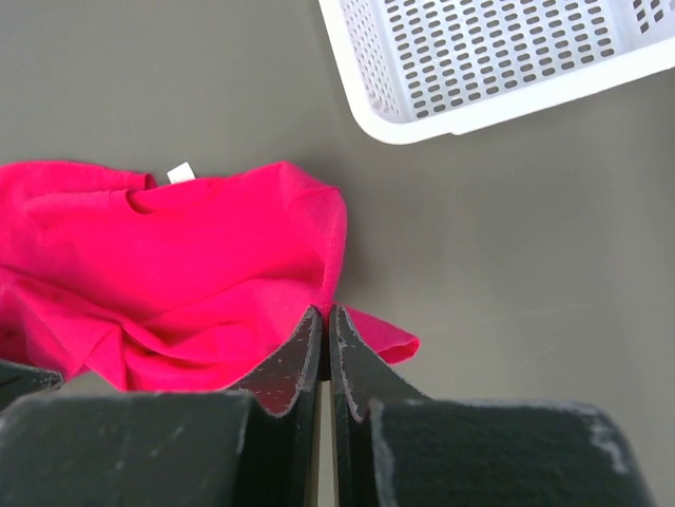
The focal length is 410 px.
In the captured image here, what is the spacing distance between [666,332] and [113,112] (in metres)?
0.580

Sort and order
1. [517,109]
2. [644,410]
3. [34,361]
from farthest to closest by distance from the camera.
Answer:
[34,361]
[644,410]
[517,109]

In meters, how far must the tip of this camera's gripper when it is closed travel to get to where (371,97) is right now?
0.209

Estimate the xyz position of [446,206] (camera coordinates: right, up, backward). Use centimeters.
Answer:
(10.0, 4.6, -37.9)

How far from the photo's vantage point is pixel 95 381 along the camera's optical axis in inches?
17.84

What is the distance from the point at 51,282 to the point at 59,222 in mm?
69

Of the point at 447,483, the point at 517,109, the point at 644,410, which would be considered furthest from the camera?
the point at 644,410

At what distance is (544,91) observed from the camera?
0.872 feet

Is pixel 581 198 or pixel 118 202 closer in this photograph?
pixel 581 198

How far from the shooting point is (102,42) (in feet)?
1.506

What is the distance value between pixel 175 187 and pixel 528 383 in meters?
0.386

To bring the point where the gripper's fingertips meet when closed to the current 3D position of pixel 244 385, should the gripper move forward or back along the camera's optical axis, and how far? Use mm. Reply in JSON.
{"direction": "back", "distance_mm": 70}

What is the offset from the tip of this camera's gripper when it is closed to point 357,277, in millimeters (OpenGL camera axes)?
(22, 1, -247)

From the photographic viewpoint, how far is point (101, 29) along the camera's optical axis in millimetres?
460

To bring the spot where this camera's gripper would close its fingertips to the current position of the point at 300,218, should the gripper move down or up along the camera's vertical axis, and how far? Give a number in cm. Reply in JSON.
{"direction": "up", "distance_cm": 5.6}

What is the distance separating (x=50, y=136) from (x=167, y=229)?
0.638ft

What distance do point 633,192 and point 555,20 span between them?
0.536ft

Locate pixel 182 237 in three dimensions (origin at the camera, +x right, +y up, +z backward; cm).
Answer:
(-16.0, 2.1, -42.8)

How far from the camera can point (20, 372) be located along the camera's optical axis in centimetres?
38.1

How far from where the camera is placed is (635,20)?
1.110 feet

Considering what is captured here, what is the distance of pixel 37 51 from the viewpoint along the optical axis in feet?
1.569

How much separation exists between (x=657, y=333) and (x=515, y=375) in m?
0.120

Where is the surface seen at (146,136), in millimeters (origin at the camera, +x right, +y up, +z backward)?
(-208, 131, -447)

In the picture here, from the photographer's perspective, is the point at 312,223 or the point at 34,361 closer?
the point at 312,223

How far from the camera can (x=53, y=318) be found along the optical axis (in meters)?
0.403

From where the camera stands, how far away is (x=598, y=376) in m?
0.351

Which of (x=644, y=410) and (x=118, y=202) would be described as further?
(x=118, y=202)
